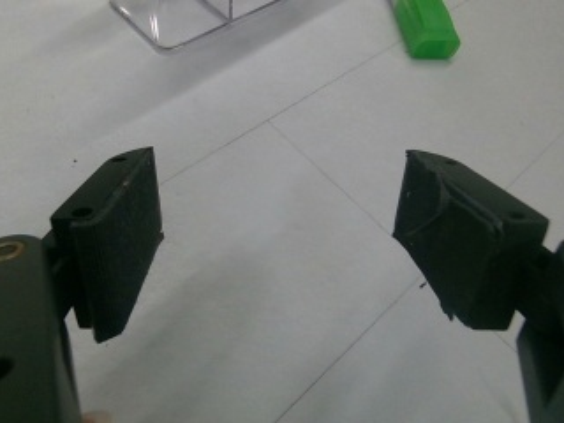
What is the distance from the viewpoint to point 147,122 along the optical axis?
167mm

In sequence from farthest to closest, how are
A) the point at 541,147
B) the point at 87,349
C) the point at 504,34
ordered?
the point at 504,34 → the point at 541,147 → the point at 87,349

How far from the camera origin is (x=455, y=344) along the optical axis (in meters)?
0.136

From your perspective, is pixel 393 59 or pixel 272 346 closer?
pixel 272 346

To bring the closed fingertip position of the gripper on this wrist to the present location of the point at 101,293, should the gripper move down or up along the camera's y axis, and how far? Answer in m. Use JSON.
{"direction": "down", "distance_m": 0.022}

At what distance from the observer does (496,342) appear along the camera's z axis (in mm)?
138

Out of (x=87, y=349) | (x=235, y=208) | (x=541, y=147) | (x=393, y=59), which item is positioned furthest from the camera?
(x=393, y=59)

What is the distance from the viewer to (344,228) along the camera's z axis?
0.153 m

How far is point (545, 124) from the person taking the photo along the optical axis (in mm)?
196

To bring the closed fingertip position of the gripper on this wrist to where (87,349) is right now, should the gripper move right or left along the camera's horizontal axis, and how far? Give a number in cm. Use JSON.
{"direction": "left", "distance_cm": 6.0}

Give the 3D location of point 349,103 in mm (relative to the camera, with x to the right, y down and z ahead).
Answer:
(33, -53, 188)

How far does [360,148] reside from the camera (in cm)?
17.5

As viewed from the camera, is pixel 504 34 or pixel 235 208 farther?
pixel 504 34

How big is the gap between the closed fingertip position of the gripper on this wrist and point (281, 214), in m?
0.046

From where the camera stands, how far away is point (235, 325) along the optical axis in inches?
5.08

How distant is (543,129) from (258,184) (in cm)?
14.4

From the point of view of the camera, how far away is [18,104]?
0.164 m

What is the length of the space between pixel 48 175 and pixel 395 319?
145 millimetres

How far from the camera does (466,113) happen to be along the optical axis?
19.3 cm

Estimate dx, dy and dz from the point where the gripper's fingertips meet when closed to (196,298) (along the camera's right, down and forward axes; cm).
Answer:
(-2.7, 3.5, 2.4)

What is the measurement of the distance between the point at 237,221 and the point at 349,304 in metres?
0.052

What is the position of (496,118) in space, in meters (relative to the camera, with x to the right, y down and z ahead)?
(0.104, -0.045, 0.194)

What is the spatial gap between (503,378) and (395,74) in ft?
0.477

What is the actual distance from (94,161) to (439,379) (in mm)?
153

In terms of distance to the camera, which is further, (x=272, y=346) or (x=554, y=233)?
(x=554, y=233)

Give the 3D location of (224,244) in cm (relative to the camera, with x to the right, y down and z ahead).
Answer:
(-2.2, 1.2, 14.3)
